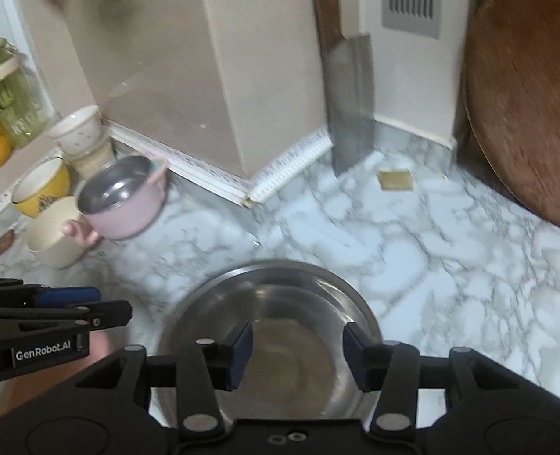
- Could you tell me how far apart the large steel bowl at <287, 318> and the cleaver at <349, 98> really are? [cm] A rough figure will do.
- Around 29 cm.
- So which is further, the cleaver at <349, 98> or the large steel bowl at <287, 318>?
- The cleaver is more distant.
- Give me the difference in range between the point at <425, 275> and the point at <427, 411>, the first being farther. [cm] A rough figure will do.
- Approximately 11 cm.
- Which lies at a shorter distance from the camera: the point at <514, 208> or the point at <342, 449>?
- The point at <342, 449> is in front.
- How far off is the point at <124, 227> from whoever took this picture? [cm] A rough figure will do.
- Depth: 40 cm.
- Between the point at <361, 254> and the point at <342, 449>, what's the distance? [cm] A rough figure will do.
- It comes to 33 cm.
- What's the depth to the point at <83, 63>? [cm] A rough figure will do.
- Maybe 50 cm.
- What distance is the point at <361, 254> from the camera at? [cm] A rough figure will do.
- Roughly 36 cm from the viewpoint.
